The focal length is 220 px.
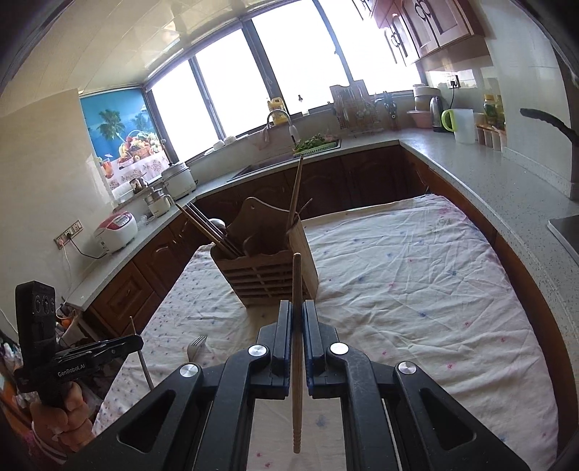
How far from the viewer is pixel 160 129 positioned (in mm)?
1907

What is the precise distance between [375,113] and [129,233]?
1818 mm

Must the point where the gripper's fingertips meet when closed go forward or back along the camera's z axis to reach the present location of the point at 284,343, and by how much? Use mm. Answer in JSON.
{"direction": "back", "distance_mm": 48}

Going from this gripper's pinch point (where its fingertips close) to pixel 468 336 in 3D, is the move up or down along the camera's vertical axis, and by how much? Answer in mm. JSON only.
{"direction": "down", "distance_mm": 79}

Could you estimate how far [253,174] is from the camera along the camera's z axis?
4.408 feet

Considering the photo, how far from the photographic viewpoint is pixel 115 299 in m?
0.84

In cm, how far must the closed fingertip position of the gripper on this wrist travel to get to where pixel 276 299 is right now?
26.3

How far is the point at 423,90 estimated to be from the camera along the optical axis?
1008 millimetres

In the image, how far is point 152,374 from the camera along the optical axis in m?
0.33

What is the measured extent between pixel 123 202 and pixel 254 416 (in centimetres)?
188.2

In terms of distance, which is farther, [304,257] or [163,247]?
[163,247]

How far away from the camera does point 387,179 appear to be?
1.19 m

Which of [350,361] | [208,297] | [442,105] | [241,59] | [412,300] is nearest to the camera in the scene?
[350,361]

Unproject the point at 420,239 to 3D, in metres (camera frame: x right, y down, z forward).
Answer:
(0.258, -0.019, 0.405)

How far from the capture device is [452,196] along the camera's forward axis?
0.52 meters

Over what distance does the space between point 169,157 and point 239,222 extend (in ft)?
7.78

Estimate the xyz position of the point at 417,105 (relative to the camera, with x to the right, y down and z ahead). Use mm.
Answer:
(837, -966, 1110)

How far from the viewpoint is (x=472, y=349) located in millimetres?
193

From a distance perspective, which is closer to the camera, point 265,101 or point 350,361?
point 350,361

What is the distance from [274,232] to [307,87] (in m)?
1.79

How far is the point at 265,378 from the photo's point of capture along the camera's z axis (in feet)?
0.22

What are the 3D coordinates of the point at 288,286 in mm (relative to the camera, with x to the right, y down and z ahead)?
(-10, 61, 357)

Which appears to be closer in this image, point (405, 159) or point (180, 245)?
point (405, 159)

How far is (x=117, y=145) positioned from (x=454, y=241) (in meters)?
2.41

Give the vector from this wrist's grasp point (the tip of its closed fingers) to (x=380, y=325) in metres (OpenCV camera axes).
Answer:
(0.123, 0.073, 0.161)

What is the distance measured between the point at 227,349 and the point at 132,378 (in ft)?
0.84

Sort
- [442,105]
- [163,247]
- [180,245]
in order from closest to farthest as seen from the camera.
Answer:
[442,105] → [163,247] → [180,245]
